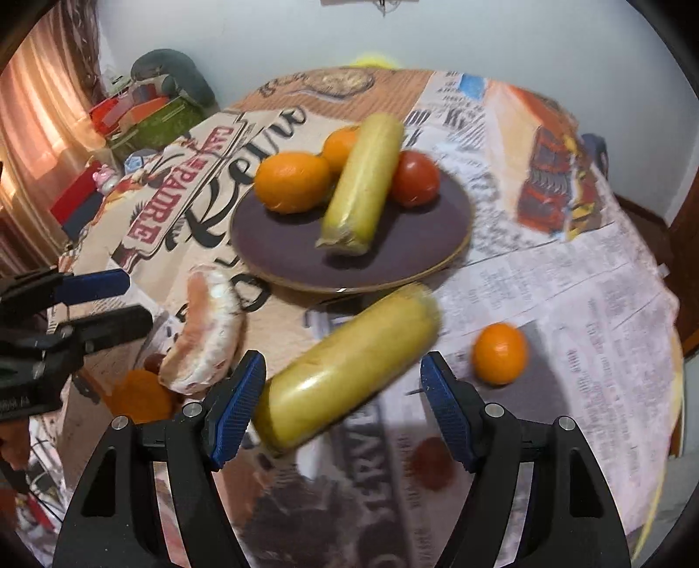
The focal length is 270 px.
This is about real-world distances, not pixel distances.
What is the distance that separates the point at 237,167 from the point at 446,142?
0.250 metres

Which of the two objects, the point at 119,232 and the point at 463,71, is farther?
the point at 463,71

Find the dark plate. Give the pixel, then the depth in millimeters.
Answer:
(284,245), 197 millimeters

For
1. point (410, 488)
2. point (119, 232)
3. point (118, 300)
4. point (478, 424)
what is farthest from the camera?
point (119, 232)

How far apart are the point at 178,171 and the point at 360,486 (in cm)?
38.3

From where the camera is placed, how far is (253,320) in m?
0.171

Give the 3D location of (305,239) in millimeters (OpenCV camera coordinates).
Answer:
(-27, -38, 202)

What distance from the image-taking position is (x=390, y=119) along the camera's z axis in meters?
0.165

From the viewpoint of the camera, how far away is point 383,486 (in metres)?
0.106

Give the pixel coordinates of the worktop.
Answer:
(568, 271)

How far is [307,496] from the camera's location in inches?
4.08

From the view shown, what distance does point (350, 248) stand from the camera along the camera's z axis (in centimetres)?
16.0

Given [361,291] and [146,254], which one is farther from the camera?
[146,254]

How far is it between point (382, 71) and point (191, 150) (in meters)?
0.395

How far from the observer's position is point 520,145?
25.0 centimetres

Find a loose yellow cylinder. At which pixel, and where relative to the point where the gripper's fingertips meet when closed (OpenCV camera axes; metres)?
(350, 367), offset (0.003, -0.002, -0.013)

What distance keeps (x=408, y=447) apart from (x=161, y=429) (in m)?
0.112

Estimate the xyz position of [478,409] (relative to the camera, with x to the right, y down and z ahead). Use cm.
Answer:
(4.4, 3.9, 7.3)

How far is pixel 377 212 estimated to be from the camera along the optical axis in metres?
0.162

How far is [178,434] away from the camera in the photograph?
0.061 meters

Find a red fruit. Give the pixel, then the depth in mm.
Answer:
[415,177], 183 mm
